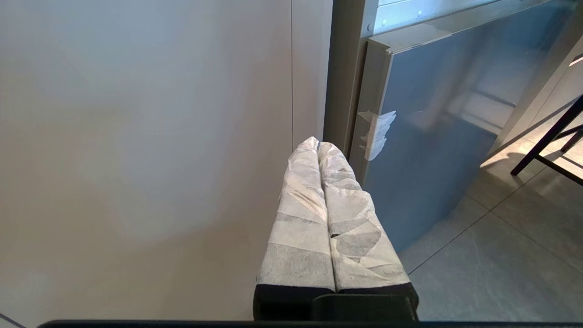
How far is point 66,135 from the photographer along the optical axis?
290 mm

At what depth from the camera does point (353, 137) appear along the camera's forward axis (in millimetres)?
526

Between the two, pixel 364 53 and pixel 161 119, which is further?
pixel 364 53

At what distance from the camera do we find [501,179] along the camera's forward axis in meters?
1.323

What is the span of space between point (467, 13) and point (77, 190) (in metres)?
0.648

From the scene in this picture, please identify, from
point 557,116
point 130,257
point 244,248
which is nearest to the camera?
point 130,257

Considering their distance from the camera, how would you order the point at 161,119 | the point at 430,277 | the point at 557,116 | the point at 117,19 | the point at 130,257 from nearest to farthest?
the point at 117,19 → the point at 161,119 → the point at 130,257 → the point at 430,277 → the point at 557,116

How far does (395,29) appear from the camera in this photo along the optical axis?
1.508 ft

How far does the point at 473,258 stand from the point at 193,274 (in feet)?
3.202

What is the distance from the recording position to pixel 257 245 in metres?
0.627

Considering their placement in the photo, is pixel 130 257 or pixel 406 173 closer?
pixel 130 257

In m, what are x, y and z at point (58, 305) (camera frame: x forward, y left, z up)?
(0.419, 0.336, -0.198)

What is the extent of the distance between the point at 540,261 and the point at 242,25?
127.3 centimetres

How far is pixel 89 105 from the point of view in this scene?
286 mm

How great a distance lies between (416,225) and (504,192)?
61.4 centimetres

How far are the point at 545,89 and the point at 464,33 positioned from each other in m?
1.108

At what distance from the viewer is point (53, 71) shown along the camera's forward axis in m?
0.256

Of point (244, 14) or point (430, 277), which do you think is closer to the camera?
point (244, 14)

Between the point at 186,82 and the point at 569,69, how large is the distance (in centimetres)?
163.2

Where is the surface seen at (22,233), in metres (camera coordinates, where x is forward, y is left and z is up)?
(0.323, 0.300, -0.074)

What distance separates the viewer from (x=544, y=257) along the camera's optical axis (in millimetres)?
1044

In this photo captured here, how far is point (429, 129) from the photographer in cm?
58.1

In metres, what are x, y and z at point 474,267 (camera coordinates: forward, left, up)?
(1.022, -0.639, -0.351)
